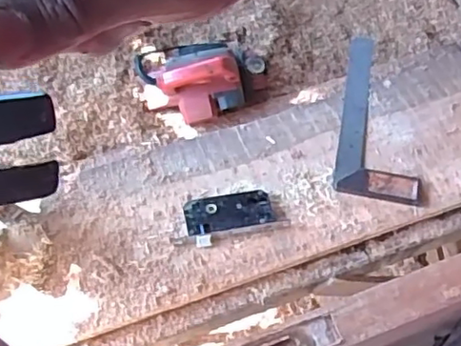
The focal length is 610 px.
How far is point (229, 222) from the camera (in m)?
0.827
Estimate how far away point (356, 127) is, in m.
0.917
